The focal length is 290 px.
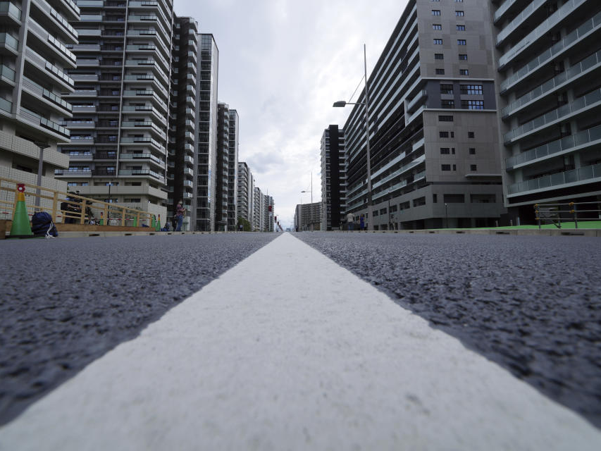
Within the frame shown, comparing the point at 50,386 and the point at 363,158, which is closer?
the point at 50,386

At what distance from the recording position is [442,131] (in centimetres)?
4090

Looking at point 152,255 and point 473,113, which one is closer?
point 152,255

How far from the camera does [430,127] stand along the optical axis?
4089cm

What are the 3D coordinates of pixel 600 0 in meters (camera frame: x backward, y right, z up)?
(-21.29, 22.02, 16.49)

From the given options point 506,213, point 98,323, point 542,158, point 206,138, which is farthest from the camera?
point 206,138

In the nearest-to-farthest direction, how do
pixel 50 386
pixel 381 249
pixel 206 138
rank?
pixel 50 386
pixel 381 249
pixel 206 138

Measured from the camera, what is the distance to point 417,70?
4296cm

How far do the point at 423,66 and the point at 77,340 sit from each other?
50529 millimetres

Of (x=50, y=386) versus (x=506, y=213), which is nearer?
(x=50, y=386)

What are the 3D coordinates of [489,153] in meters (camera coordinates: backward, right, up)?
(-40.45, 26.21, 9.90)

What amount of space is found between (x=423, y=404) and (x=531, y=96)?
115 ft

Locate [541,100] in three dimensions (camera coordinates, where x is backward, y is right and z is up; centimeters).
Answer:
(-2575, 2133, 1105)

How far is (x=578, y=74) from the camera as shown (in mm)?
22176

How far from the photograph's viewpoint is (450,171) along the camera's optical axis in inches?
1570

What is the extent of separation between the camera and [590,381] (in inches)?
20.0

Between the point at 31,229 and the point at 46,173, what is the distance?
2551 centimetres

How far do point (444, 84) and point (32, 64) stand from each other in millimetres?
47094

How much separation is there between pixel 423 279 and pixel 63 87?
3877 centimetres

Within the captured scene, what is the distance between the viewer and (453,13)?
42.9 meters

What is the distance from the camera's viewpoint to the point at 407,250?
366 cm

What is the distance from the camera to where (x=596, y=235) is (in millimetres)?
9079

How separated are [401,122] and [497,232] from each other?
4058 cm
